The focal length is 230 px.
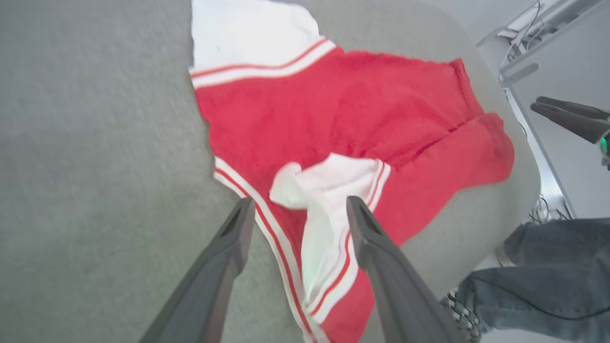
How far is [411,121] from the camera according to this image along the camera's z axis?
0.998 feet

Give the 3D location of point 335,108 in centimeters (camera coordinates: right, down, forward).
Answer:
(3.4, -6.2, 25.9)

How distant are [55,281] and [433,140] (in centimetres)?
38.3

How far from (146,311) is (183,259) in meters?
0.037

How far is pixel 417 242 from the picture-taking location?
0.265 meters

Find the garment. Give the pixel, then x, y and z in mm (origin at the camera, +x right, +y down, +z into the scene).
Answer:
(334,109), at (32, -61, 258)

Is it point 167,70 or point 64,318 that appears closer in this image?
point 64,318

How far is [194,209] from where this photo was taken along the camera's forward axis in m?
0.174

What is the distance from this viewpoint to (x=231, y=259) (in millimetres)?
74

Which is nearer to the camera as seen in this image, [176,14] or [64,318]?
[64,318]

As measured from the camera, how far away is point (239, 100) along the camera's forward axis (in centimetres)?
21.4

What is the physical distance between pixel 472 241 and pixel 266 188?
0.976ft

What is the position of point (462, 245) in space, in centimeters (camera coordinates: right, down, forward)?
(20.5, 10.5, 30.2)

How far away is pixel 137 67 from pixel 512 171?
55.4 centimetres

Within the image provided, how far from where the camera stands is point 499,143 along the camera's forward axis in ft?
1.194

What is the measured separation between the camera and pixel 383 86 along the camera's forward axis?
30.3 cm

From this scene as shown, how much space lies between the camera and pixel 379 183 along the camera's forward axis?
22.3 centimetres

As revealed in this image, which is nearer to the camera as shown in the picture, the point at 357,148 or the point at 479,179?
the point at 357,148
